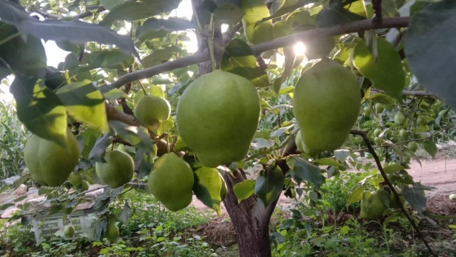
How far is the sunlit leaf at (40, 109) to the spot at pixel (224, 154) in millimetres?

209

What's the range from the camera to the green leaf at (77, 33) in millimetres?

532

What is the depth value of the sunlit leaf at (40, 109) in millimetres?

599

